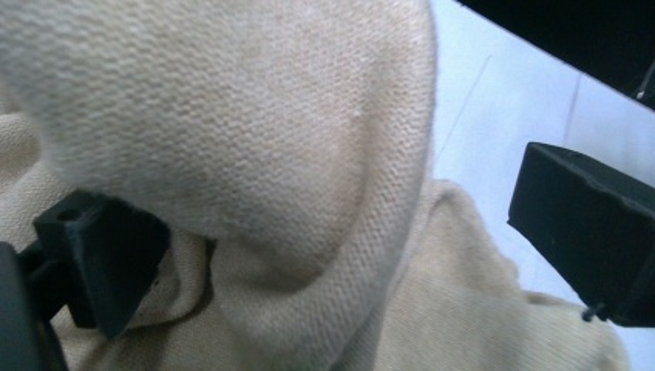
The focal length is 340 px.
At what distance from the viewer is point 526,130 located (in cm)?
28.9

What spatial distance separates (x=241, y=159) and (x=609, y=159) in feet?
1.169

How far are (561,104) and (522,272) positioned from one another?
0.643 ft

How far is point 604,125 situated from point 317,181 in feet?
1.221

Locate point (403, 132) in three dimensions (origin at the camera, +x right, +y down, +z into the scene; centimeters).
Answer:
(1.5, -1.1, 6.7)

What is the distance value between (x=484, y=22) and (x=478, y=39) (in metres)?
0.037

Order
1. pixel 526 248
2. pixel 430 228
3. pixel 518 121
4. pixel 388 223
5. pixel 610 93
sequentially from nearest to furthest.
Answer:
1. pixel 388 223
2. pixel 430 228
3. pixel 526 248
4. pixel 518 121
5. pixel 610 93

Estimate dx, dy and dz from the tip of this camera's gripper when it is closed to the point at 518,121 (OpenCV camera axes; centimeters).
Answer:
(16.3, -5.2, 18.5)

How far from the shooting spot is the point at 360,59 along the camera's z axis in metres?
0.070

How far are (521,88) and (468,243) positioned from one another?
251 mm

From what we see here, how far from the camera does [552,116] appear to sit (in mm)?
307

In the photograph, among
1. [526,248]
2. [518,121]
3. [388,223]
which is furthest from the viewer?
[518,121]

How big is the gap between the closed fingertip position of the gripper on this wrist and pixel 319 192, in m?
0.040

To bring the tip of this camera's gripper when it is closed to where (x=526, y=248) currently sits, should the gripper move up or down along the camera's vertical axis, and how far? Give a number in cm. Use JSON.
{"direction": "down", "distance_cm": 4.7}

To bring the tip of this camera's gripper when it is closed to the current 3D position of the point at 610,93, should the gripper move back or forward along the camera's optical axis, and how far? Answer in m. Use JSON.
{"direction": "forward", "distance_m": 0.242}

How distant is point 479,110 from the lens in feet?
0.942

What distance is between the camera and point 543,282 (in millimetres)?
217

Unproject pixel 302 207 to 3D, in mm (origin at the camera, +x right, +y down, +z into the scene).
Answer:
(-5, 4, 67)

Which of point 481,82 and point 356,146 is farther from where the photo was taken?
point 481,82

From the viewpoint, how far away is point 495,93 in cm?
30.4

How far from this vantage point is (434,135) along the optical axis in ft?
0.852

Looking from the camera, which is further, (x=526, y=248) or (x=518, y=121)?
(x=518, y=121)

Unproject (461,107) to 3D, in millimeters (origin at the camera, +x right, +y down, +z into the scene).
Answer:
(113, -66, 283)

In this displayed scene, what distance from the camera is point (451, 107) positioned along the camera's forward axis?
11.02 inches

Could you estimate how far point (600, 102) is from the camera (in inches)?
13.25

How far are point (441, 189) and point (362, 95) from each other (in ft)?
0.254

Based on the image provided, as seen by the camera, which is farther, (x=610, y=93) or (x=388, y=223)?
(x=610, y=93)
